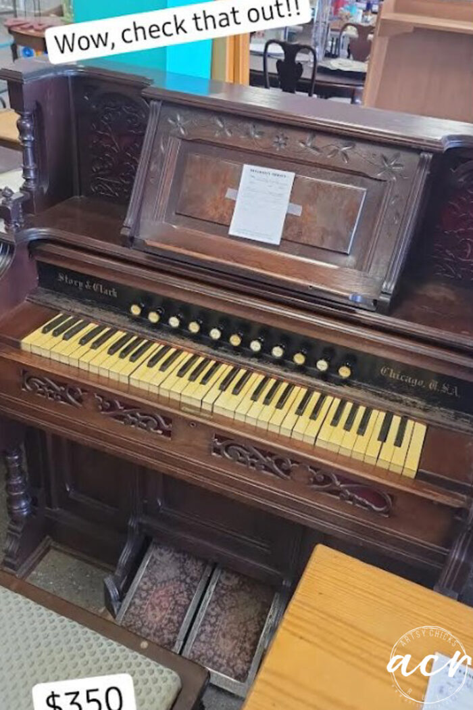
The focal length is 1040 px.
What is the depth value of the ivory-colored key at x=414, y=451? About 204.8 cm.
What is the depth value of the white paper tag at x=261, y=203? About 221.9 cm.
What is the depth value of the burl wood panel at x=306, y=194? About 218.8 cm.
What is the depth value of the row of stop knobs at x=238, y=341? About 226.1 cm.
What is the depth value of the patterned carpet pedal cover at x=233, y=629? About 253.5 cm.
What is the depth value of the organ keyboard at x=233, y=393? About 216.9 cm.
